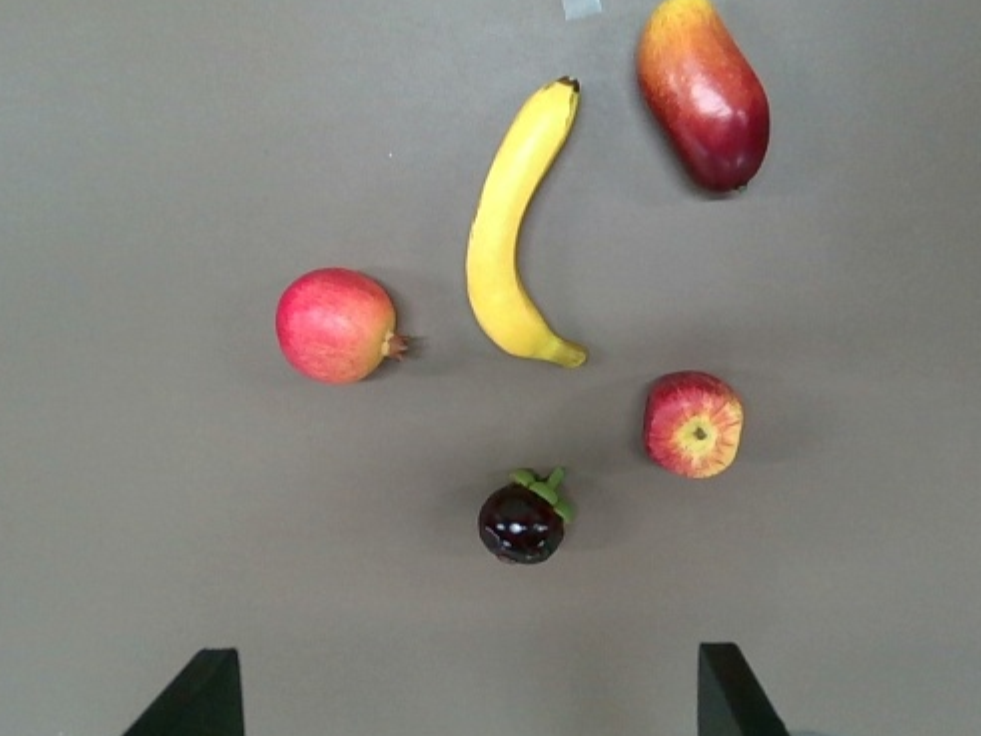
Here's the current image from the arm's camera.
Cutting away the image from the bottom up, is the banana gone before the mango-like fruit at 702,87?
yes
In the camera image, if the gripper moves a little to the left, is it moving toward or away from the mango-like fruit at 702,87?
away from
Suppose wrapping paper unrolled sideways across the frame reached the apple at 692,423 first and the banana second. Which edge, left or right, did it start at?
right
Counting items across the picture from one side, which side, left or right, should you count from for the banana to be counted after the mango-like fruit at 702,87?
right
